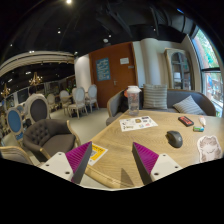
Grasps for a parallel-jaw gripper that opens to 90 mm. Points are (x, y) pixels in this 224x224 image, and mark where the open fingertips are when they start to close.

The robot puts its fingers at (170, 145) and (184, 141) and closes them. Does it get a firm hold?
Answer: Yes

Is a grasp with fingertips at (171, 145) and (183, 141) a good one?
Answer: Yes

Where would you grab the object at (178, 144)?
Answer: [[169, 142], [183, 139]]

